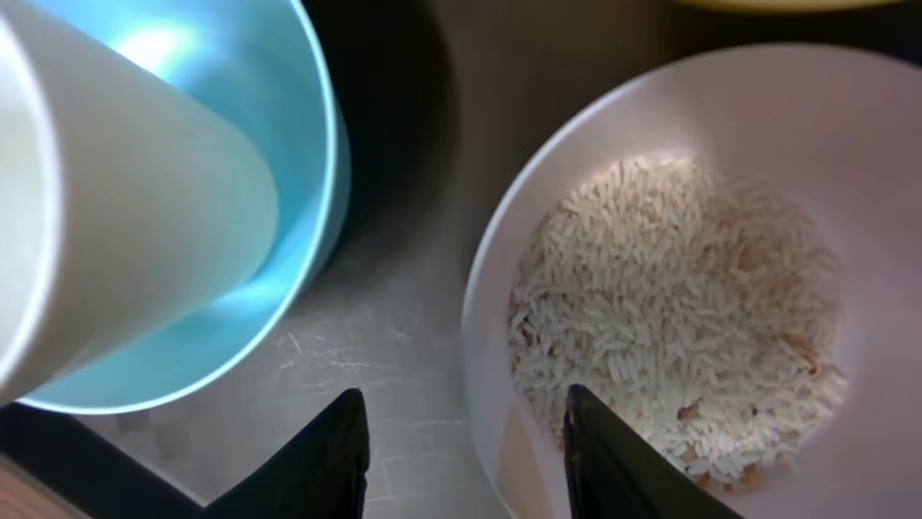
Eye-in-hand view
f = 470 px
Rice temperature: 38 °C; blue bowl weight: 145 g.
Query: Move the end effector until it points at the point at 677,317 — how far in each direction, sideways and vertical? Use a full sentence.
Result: The move is 63 mm to the right and 1 mm up.
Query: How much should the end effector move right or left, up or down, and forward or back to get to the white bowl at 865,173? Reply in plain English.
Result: 103 mm to the right, 42 mm up and 44 mm forward from the fingertips.
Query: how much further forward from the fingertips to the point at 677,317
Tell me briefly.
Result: 42 mm.
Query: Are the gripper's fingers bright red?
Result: No, the gripper's fingers are black.
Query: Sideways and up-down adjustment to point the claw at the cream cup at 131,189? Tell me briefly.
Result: Shift it 53 mm to the left and 50 mm up.
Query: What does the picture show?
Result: A gripper's dark fingers reach over a pale bowl of rice, beside a light blue bowl with a whitish cup in it, on a grey surface.
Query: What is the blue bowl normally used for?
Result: It is normally used for holding or serving food.
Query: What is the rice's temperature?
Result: The rice's temperature is 38 °C.
